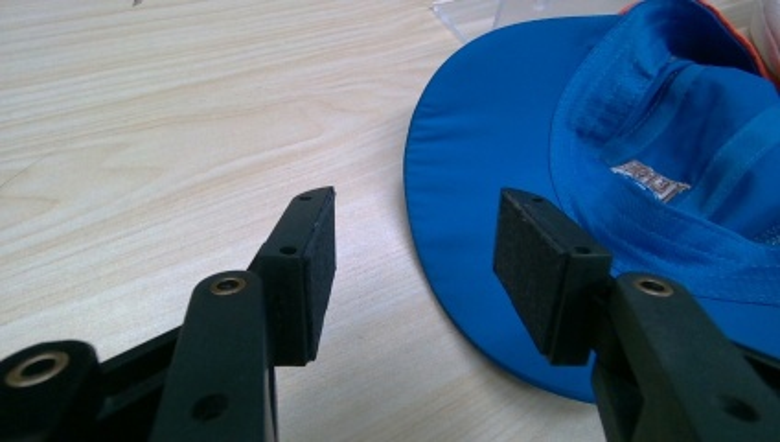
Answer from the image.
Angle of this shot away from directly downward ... 33°
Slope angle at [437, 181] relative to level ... 27°
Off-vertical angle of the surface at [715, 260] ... 57°
